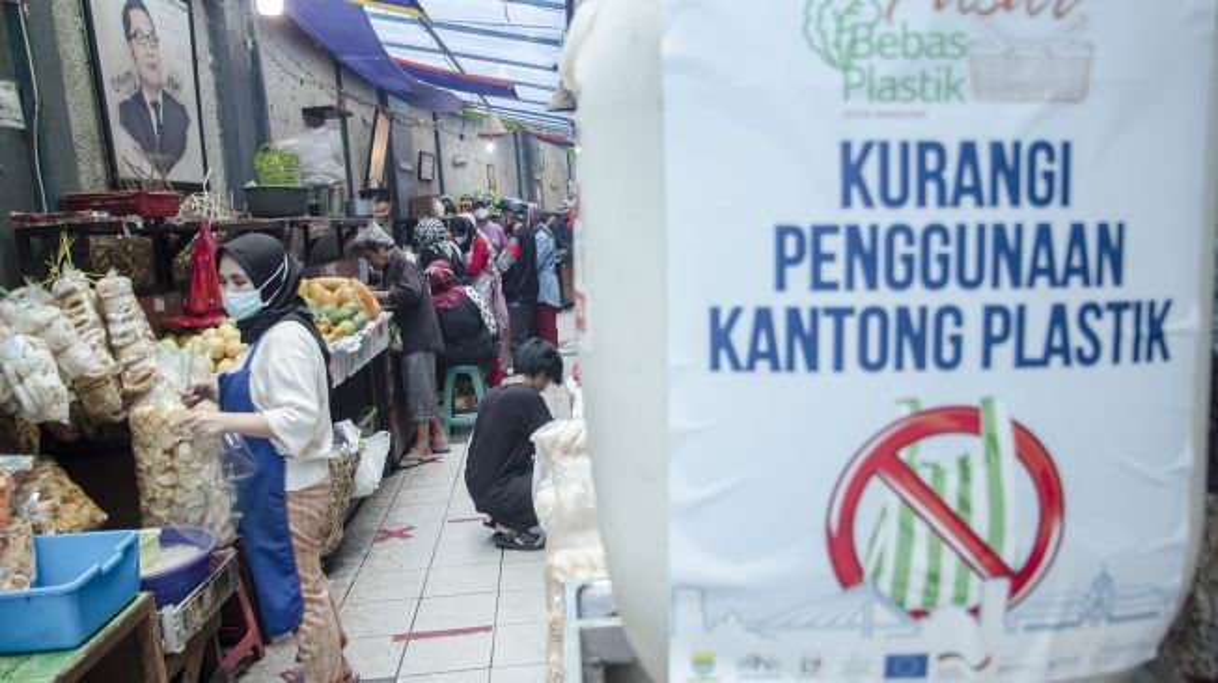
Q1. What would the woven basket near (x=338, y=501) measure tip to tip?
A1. 46cm

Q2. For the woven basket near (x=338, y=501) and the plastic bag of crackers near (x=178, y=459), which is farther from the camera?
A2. The woven basket

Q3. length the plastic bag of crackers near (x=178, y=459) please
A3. 66cm

